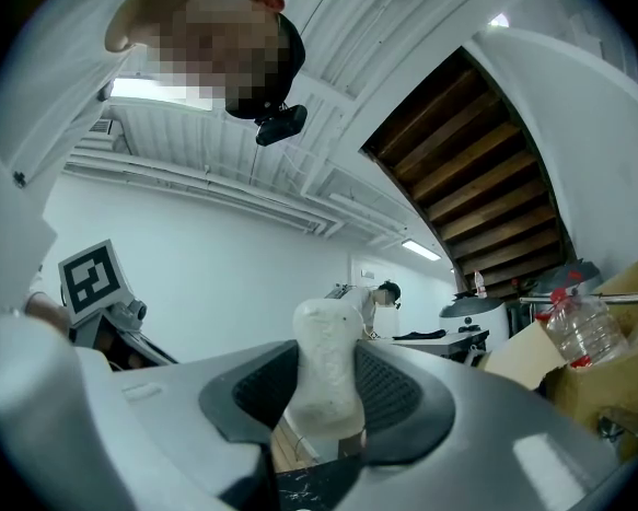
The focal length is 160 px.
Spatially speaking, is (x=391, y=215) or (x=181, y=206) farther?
(x=391, y=215)

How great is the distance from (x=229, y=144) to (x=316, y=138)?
98.1 cm

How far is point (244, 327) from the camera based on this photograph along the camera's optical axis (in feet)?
5.39

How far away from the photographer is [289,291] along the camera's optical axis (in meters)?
2.02

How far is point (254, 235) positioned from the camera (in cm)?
206.7

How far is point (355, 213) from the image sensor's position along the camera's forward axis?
7.092 ft

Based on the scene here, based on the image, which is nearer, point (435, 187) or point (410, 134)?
point (410, 134)

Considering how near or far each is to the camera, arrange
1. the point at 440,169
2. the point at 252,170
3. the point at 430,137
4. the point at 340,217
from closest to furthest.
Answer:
1. the point at 430,137
2. the point at 440,169
3. the point at 252,170
4. the point at 340,217

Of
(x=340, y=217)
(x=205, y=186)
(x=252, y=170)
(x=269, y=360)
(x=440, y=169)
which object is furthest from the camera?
(x=340, y=217)

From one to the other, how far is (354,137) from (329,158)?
313mm

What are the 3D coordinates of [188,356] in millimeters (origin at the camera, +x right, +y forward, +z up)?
(-1324, 1277, -998)

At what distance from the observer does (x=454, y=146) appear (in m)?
1.02

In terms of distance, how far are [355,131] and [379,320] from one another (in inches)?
100.98

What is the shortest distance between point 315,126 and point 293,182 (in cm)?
78.5

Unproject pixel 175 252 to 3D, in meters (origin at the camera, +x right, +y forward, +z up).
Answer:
(-1.613, 1.555, 0.045)

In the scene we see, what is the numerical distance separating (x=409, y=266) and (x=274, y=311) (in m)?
3.04

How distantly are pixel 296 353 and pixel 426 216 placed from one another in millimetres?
1910

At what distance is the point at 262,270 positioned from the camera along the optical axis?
1.96 m

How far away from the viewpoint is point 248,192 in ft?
5.72

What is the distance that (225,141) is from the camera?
1.51 m

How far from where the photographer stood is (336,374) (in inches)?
3.35

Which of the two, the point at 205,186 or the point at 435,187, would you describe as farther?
the point at 205,186

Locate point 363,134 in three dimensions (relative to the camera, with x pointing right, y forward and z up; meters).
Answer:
(0.374, 1.220, 1.052)
